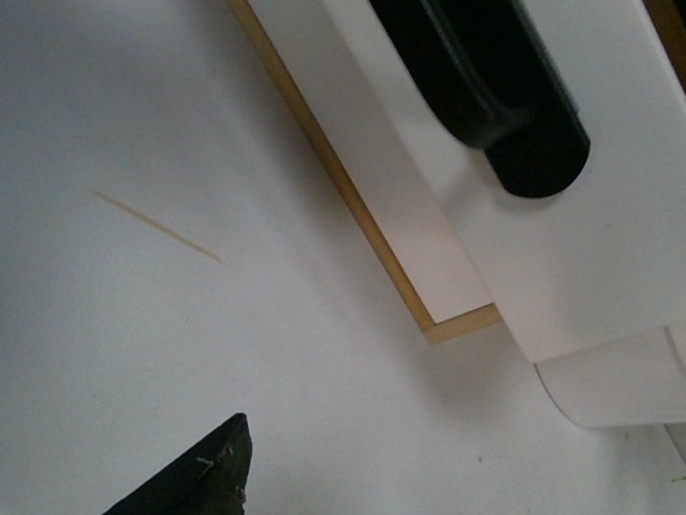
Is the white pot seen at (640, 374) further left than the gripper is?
No.

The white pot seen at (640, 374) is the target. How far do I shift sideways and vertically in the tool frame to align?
Go 140 mm to the right and 155 mm down.

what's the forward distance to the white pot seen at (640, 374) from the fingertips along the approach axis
221 mm from the fingertips.

